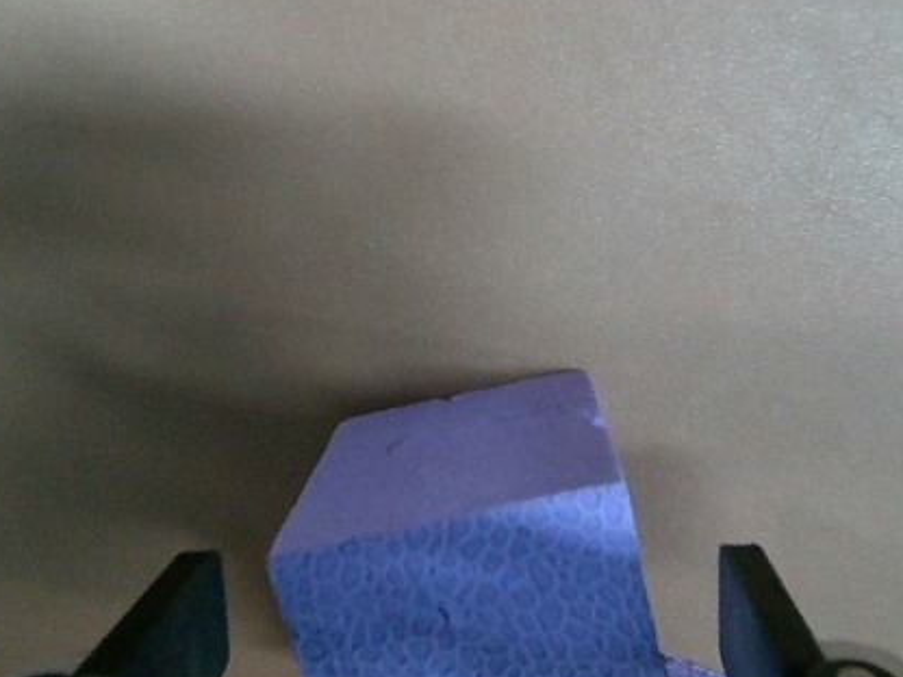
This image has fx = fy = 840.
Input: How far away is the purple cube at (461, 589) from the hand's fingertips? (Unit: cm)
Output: around 3.2 centimeters
